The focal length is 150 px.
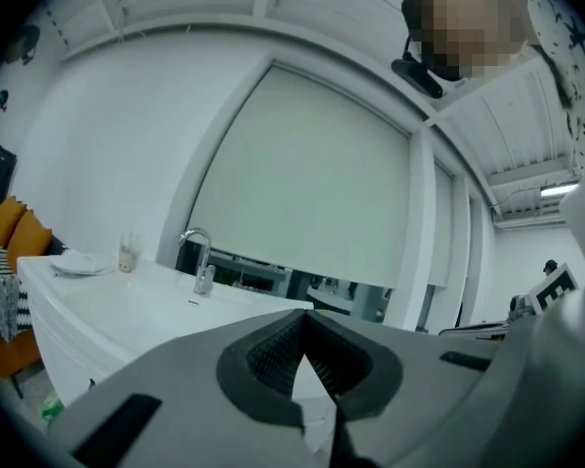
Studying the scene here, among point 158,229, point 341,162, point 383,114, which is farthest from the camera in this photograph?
point 383,114

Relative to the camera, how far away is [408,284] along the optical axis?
0.967 meters

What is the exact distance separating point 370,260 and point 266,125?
3.801 feet

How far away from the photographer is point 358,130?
1.055 meters

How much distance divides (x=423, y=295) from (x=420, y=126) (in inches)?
65.20

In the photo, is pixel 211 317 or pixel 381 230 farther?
pixel 381 230

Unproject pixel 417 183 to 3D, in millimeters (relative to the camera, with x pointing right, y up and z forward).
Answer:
(1117, 464, 1098)

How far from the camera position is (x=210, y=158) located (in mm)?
798

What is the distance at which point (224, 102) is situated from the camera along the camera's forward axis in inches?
26.07

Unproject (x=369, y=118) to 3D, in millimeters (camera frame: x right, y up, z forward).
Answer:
(676, 1056, 1102)

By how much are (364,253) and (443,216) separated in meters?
1.345

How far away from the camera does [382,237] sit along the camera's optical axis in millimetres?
1039

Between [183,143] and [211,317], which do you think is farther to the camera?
[183,143]

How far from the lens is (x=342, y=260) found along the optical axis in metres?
0.950

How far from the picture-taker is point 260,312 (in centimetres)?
56.5

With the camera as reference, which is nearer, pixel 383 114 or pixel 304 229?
pixel 304 229

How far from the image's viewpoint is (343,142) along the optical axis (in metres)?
1.009

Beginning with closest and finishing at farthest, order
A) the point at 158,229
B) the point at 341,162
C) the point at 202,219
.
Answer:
the point at 158,229 → the point at 202,219 → the point at 341,162

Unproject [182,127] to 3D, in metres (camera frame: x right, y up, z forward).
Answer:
(-0.564, 0.538, 0.601)

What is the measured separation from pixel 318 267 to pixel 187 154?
3.024 ft

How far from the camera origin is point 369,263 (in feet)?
3.272

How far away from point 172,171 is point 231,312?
668mm

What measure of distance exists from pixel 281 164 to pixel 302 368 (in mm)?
955
